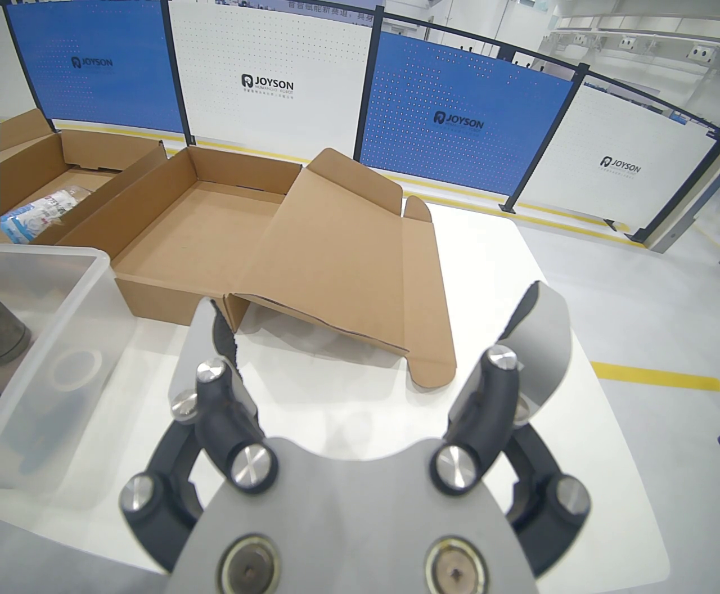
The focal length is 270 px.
Input: What's the camera's distance to the spot at (385, 171)?
Output: About 2.45 metres
Input: What's the camera's distance to the spot at (500, 533)?
Output: About 0.05 metres
Input: What's the camera's distance to the spot at (399, 16)?
Output: About 1.72 metres
Input: What's the camera's distance to the spot at (652, 386)?
Output: About 1.26 metres
Input: What's the camera's distance to the spot at (151, 127)?
Output: About 2.30 metres
Input: What's the camera's distance to the spot at (331, 25)?
Output: About 1.74 metres
Input: Depth estimate for the spot at (206, 226), please.
Output: About 0.42 metres
